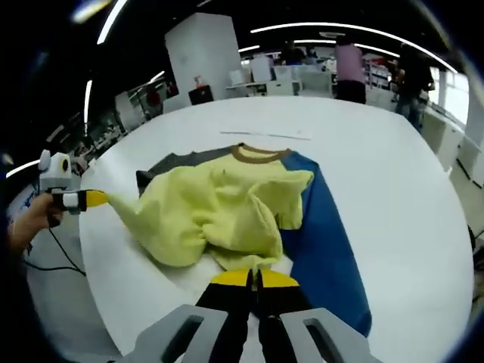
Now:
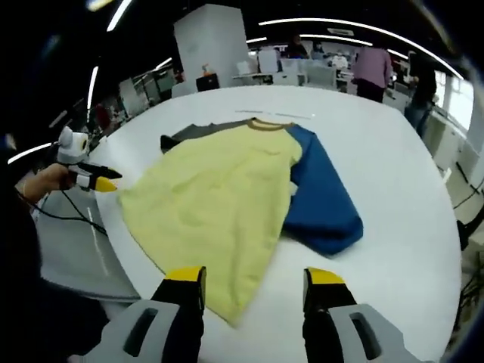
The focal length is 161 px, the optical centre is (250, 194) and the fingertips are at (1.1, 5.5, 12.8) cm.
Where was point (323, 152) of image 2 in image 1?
[324, 188]
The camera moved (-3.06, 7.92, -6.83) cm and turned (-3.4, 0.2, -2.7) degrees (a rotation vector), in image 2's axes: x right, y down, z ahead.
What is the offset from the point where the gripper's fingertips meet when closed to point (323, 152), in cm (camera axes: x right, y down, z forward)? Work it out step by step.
Same point in image 1: (324, 188)
Lens distortion: too large to triangulate
Depth ≈ 28.4 cm
Right of the camera ≈ 14.2 cm
Down from the camera ≈ -8.1 cm
From the fingertips = (right, down, depth) - fingertips = (14.2, -8.1, 28.4) - (1.1, 5.5, 12.8) = (13.1, -13.6, 15.6) cm
Between the fingers? no
